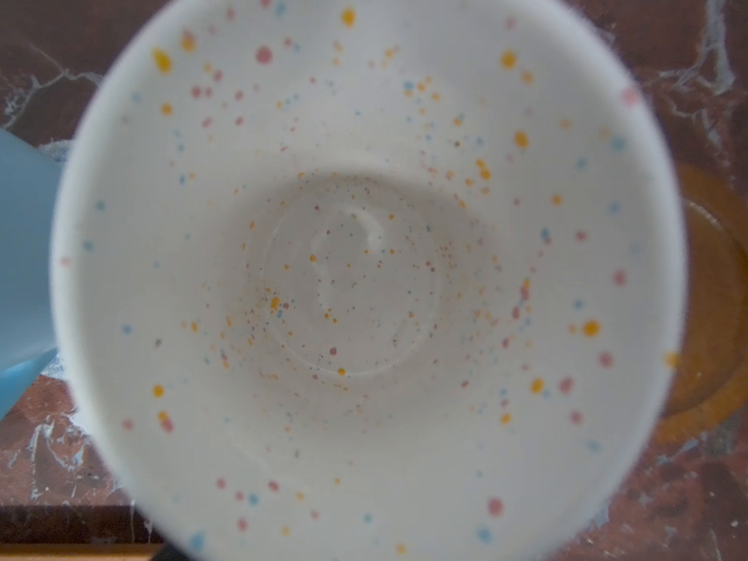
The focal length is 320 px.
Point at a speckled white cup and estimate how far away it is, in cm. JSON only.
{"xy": [367, 248], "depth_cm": 13.4}
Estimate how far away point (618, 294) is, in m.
0.048
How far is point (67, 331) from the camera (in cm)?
4.7
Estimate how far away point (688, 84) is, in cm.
14.0
